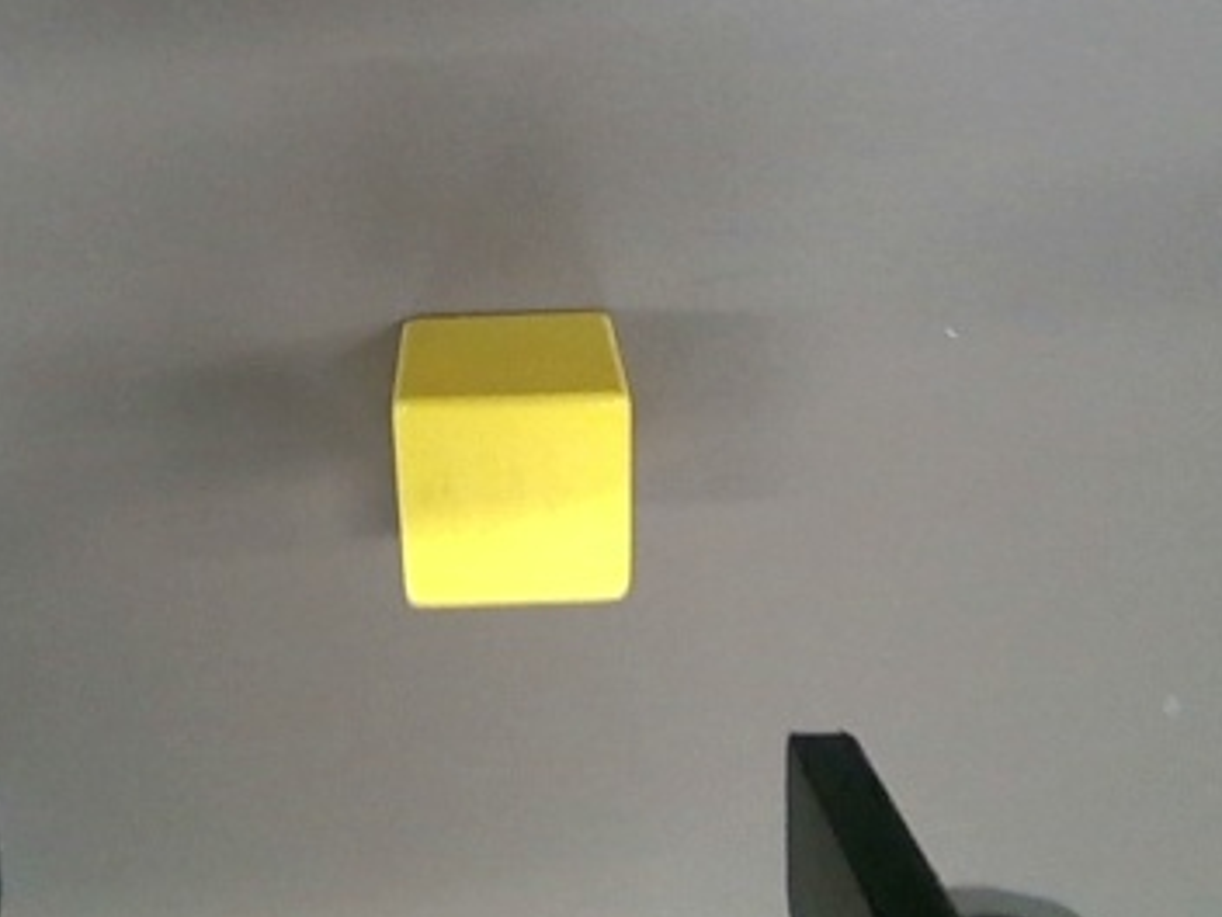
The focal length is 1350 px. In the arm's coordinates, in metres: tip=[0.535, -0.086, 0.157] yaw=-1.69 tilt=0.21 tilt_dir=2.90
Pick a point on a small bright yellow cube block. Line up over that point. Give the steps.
Small bright yellow cube block: pixel (515, 467)
Going straight down, the gripper lands at: (441, 336)
Error right in the image: about 0.015 m
Error up in the image: about -0.019 m
Image right, in the arm's axes = (cos(yaw), sin(yaw)) = (cos(-1.69), sin(-1.69)) = (-0.119, -0.993)
Image up, in the arm's axes = (-sin(yaw), cos(yaw)) = (0.993, -0.119)
Move = error right * image right + error up * image up = 0.015 * (-0.119, -0.993) + (-0.019) * (0.993, -0.119) = (-0.021, -0.013) m
Goal = tip + move = (0.535, -0.086) + (-0.021, -0.013) = (0.514, -0.099) m
Distance to move = sqrt((-0.021)^2 + (-0.013)^2) = 0.025 m
Lined up to begin with (within 0.02 m)? 0.025 >= 0.02, so no
